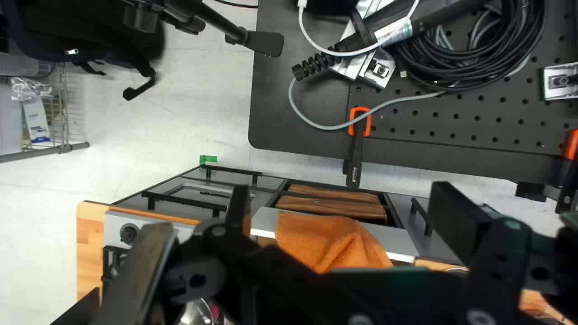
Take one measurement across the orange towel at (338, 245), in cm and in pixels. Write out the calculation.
Physical span ≈ 22.2 cm
Opposite edges: (276, 240), (383, 249)
Span in the image = √((383 − 276)² + (249 − 240)²) = 107 px
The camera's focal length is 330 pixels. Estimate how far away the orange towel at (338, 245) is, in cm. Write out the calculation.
Depth = focal length × physical span / span in the image = 330 × 22.2 / 107 = 68.5 cm
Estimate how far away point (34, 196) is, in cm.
144.7
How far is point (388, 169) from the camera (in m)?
1.26
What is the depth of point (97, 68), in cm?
128.2
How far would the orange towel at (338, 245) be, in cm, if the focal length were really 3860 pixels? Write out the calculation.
Depth = focal length × physical span / span in the image = 3860 × 22.2 / 107 = 800.9 cm
